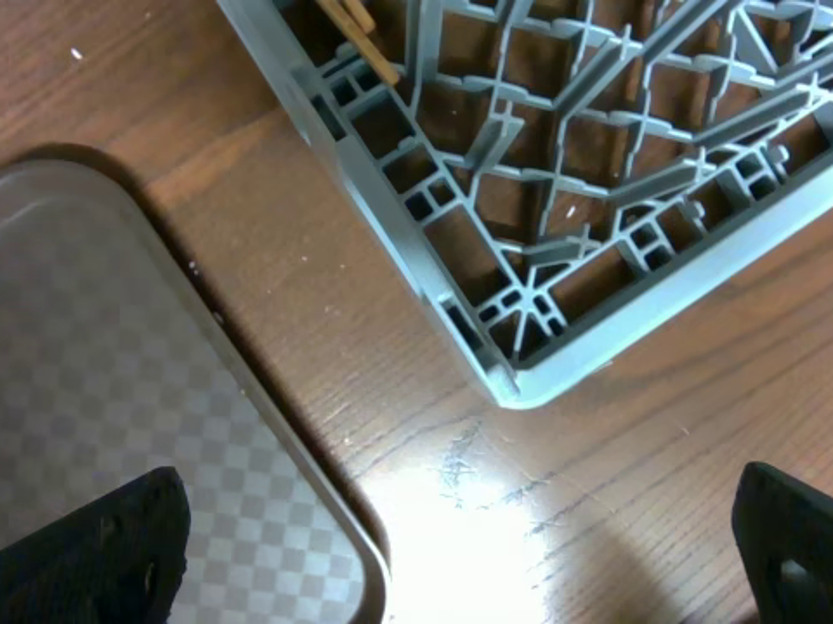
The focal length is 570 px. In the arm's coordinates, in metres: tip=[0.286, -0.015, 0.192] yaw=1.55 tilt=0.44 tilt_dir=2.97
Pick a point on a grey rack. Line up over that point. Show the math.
Grey rack: pixel (531, 366)
Going straight down, the gripper lands at: (423, 377)
Error right in the image ≈ 0.052 m
Error up in the image ≈ 0.008 m
Image right, in the arm's axes = (cos(yaw), sin(yaw)) = (cos(1.55), sin(1.55)) = (0.021, 1.000)
Image up, in the arm's axes = (-sin(yaw), cos(yaw)) = (-1.000, 0.021)
Move = error right × image right + error up × image up = 0.052 × (0.021, 1.000) + 0.008 × (-1.000, 0.021) = (-0.007, 0.052) m
Goal = tip + move = (0.286, -0.015) + (-0.007, 0.052) = (0.279, 0.037) m
Distance to move = √((-0.007)² + 0.052²) = 0.052 m
Already lined up (within 0.02 m)? 0.052 ≥ 0.02, so no
